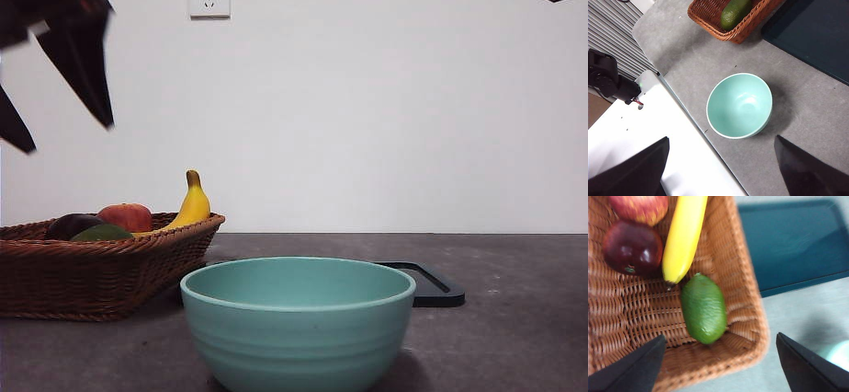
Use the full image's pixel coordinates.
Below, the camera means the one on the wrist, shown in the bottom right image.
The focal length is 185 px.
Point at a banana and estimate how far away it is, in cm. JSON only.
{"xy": [683, 236], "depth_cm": 22.7}
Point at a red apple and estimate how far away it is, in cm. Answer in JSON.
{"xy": [639, 206], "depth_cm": 20.6}
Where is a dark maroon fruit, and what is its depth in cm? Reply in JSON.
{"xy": [632, 247], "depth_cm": 19.7}
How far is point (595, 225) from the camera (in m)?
0.221
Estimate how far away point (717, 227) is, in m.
0.259
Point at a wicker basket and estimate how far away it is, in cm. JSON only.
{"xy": [747, 278], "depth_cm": 22.6}
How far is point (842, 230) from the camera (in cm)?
35.3
